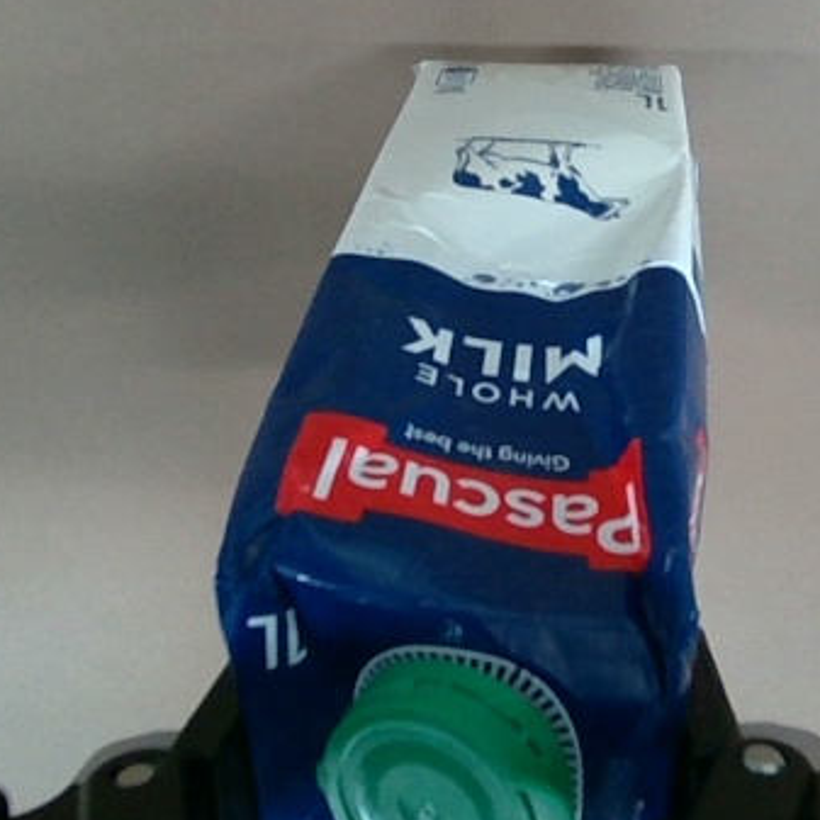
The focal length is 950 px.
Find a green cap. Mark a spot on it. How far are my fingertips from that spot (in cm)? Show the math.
Where the fingertips would meet: at (474, 665), depth ≈ 16.4 cm
Green cap: at (446, 779), depth ≈ 10.9 cm
Forward = object depth − fingertip depth = 10.9 − 16.4 = -5.5 cm
Right of the fingertips ≈ 0.0 cm
Down from the fingertips ≈ -0.7 cm
Distance = √(forward² + right² + down²) = √((-5.5)² + 0.0² + (-0.7)²) = 5.5 cm
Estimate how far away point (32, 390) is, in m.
0.389
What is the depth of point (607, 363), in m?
0.152
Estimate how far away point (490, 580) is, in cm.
11.7
